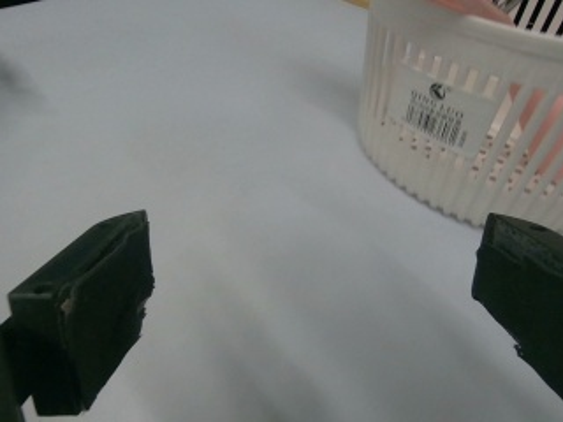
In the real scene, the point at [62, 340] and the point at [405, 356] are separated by 5.4 inches, point to point.
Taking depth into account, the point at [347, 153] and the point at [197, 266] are 4.8 inches apart.
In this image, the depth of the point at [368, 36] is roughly 7.9 inches.
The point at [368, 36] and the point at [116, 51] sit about 10.0 inches from each other.
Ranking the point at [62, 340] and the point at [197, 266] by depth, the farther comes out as the point at [197, 266].
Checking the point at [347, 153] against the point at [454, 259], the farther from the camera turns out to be the point at [347, 153].
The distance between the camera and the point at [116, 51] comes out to 13.7 inches.
